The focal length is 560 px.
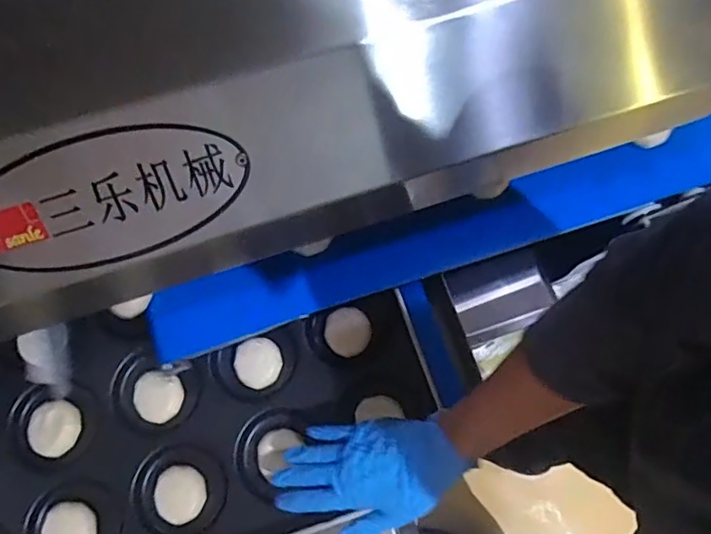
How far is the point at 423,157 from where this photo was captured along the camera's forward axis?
1.410ft

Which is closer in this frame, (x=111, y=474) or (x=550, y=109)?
(x=550, y=109)

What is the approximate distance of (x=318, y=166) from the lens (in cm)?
41.4

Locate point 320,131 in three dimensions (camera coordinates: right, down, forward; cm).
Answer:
(-2.5, -9.7, 40.4)

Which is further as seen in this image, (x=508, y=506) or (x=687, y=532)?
(x=508, y=506)

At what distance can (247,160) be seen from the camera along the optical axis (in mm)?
396

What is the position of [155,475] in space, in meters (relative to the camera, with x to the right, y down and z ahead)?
(-0.221, 0.231, 0.626)

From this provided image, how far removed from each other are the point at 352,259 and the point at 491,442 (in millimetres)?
245

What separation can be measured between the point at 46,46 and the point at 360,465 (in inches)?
19.36

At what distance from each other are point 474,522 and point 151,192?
3.664 feet

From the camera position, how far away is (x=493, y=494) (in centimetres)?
118.6

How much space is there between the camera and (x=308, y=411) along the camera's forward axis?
645 mm

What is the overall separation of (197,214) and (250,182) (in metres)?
0.044

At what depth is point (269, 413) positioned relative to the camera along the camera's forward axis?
0.643 m

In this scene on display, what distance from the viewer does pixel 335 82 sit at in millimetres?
395

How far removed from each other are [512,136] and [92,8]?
1.266 feet

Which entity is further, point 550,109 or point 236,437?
point 236,437

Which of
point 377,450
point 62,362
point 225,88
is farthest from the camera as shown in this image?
point 62,362

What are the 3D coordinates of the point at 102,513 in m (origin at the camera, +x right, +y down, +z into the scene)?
(-0.275, 0.268, 0.614)

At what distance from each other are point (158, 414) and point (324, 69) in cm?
44.2

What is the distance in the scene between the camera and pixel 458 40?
1.293ft

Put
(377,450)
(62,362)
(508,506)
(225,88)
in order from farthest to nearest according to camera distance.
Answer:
(508,506) → (62,362) → (377,450) → (225,88)

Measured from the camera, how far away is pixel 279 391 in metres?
0.650
